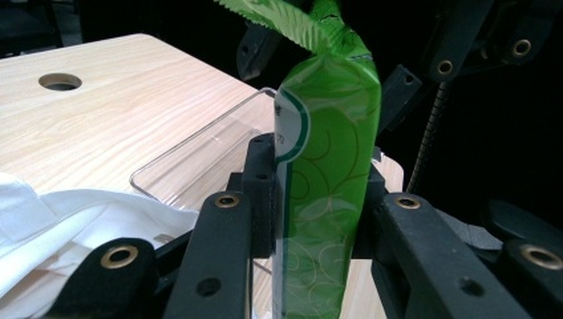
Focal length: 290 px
As far as I can tell, the spot at column 181, row 40 is 1.175 metres from the camera.
Looking through the camera, the spot at column 345, row 104 is about 0.065 metres away.
The spot at column 445, row 44 sits 0.096 metres from the camera.
The picture puts the spot at column 356, row 246 at a depth of 0.087 metres.
Relative to the camera, the spot at column 41, row 150 sits at a depth of 0.311 metres.
The camera is separated from the spot at column 389, row 194 by 0.080 metres.
The picture puts the spot at column 327, row 197 at a depth of 0.076 metres.
